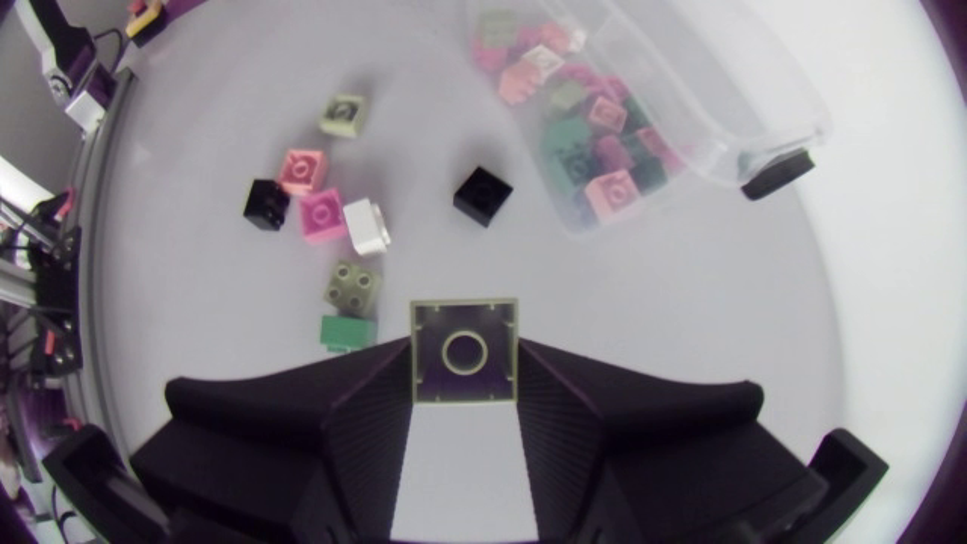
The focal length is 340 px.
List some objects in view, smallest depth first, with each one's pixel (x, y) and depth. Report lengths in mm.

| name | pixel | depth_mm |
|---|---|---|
| pink toy brick | [617, 86] | 128 |
| pink toy brick | [648, 136] | 129 |
| green toy brick | [636, 120] | 130 |
| clear plastic container | [617, 103] | 136 |
| pink toy brick | [606, 114] | 150 |
| pink toy brick | [552, 35] | 158 |
| pink toy brick | [609, 150] | 164 |
| green toy brick | [568, 95] | 178 |
| pink toy brick | [611, 194] | 184 |
| green toy brick | [342, 334] | 199 |
| green toy brick | [352, 289] | 218 |
| black toy brick | [266, 204] | 220 |
| white toy brick | [364, 221] | 222 |
| green toy brick | [496, 27] | 228 |
| pink toy brick | [322, 219] | 233 |
| pink toy brick | [522, 79] | 234 |
| pink toy brick | [302, 173] | 245 |
| black toy brick | [482, 194] | 246 |
| green toy brick | [345, 117] | 265 |
| pink toy brick | [487, 59] | 278 |

